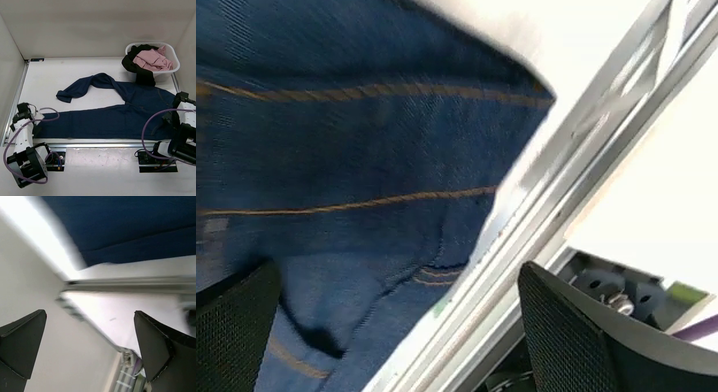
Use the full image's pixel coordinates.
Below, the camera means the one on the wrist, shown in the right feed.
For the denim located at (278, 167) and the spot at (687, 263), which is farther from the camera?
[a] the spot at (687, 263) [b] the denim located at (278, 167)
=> a
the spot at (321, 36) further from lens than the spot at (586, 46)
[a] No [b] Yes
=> a
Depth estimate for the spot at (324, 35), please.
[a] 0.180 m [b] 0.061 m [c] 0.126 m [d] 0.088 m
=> c
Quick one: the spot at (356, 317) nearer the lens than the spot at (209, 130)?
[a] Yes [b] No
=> b
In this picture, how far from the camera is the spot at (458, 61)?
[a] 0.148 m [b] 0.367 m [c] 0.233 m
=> a
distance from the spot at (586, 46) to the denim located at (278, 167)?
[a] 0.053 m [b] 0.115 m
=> b
